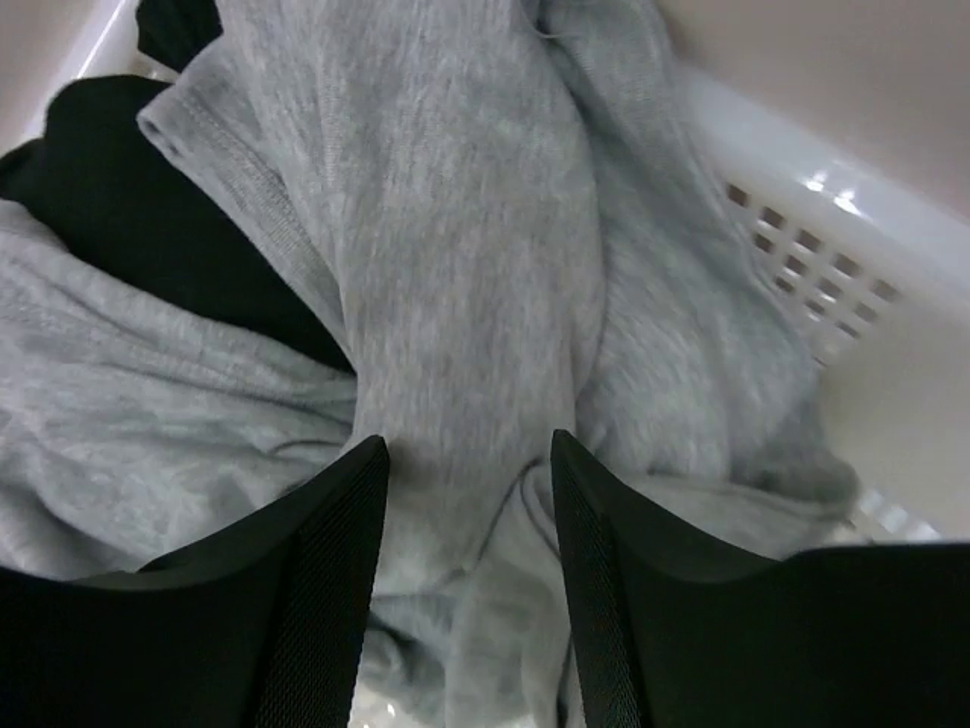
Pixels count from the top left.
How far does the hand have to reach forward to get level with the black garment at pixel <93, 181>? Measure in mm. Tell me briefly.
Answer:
Close to 70 mm.
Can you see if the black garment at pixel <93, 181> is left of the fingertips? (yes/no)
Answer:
Yes
